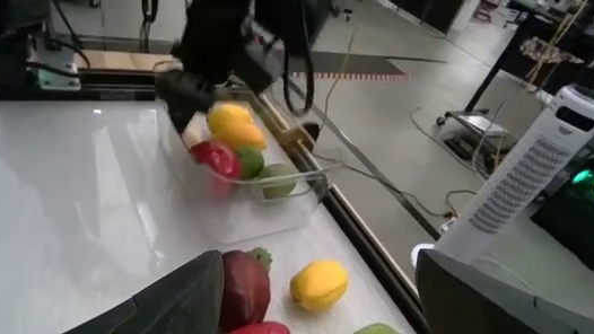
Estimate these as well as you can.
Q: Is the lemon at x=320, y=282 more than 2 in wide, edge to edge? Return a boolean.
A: True
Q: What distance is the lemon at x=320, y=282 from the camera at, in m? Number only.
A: 0.382
